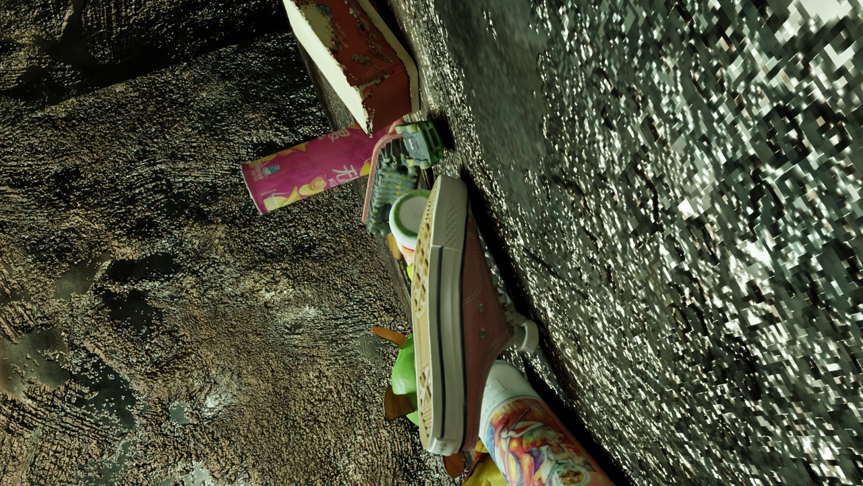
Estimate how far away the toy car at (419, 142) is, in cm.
58.3
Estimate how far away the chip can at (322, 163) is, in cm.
81.4
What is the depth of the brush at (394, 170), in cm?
74.1
